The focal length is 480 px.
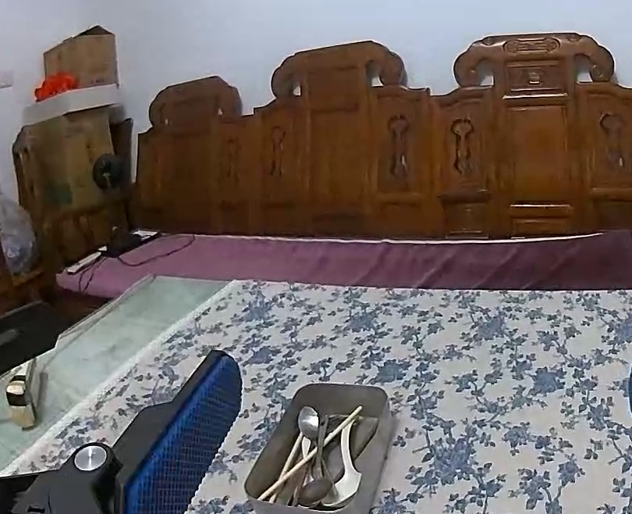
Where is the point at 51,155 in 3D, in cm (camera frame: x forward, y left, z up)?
(195.7, 125.3, 42.4)

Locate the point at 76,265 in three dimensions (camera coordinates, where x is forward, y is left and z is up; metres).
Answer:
(1.789, 0.989, -0.048)

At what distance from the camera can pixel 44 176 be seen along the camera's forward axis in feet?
6.465

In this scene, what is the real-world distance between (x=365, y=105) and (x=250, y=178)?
55.1 centimetres

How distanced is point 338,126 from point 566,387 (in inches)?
51.41

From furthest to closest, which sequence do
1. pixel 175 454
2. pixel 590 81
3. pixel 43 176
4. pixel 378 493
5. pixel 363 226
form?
pixel 43 176 → pixel 363 226 → pixel 590 81 → pixel 378 493 → pixel 175 454

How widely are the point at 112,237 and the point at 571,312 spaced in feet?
6.224

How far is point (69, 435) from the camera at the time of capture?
0.654 m

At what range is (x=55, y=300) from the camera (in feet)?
5.946

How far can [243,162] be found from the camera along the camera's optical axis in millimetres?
1892

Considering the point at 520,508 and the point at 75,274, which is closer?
the point at 520,508

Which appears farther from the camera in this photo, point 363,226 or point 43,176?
point 43,176

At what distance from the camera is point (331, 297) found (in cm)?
99.1

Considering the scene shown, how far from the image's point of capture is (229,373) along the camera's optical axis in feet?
0.393

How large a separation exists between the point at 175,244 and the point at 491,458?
164.6 centimetres

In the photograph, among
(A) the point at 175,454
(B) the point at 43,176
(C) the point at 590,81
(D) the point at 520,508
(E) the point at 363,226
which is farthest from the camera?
(B) the point at 43,176

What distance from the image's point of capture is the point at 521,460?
18.88 inches

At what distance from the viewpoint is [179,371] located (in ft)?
2.625

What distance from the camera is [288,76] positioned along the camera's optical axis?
1740 millimetres

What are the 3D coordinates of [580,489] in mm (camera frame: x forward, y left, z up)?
(410, -263, -255)

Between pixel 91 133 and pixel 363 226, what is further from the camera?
pixel 91 133

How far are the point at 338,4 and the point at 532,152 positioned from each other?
880 millimetres

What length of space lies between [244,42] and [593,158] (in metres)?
1.395
